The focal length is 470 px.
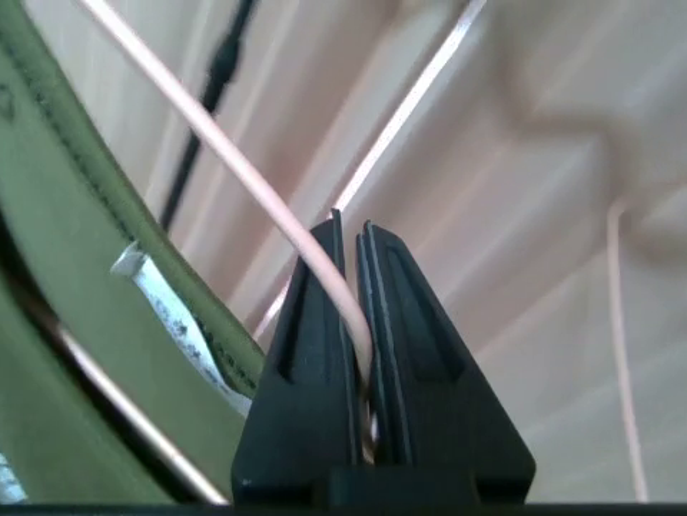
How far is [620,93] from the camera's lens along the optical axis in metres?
0.427

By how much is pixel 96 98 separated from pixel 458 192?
74.6 centimetres

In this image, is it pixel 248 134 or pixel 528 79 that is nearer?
pixel 528 79

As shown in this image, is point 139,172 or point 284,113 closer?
point 284,113

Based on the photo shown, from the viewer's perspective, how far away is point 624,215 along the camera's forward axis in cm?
45.9

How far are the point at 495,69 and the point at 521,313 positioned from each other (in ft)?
0.910

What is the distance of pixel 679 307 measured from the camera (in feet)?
1.560

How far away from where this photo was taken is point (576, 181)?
1.548 feet

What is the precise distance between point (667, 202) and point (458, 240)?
0.208 meters

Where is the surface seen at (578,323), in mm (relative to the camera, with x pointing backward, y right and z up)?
(-532, 262, -73)

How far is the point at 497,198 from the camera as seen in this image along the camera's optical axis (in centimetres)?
52.5

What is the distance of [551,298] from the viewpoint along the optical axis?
0.537 m

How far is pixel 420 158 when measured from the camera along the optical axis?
0.552m

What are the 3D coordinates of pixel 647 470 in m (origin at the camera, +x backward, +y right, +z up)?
(-0.561, 0.357, -0.250)

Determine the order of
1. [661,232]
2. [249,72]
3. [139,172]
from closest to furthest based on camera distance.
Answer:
[661,232] → [249,72] → [139,172]

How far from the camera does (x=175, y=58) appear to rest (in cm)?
72.7

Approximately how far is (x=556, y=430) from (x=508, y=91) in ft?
1.397

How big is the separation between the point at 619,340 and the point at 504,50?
0.329m

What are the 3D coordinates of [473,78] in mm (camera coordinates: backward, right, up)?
(-483, 132, 184)

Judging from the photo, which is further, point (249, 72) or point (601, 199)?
point (249, 72)

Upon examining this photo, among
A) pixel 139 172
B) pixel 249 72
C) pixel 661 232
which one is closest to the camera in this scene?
pixel 661 232

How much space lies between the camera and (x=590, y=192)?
468 millimetres

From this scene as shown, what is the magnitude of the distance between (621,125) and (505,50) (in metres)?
0.127
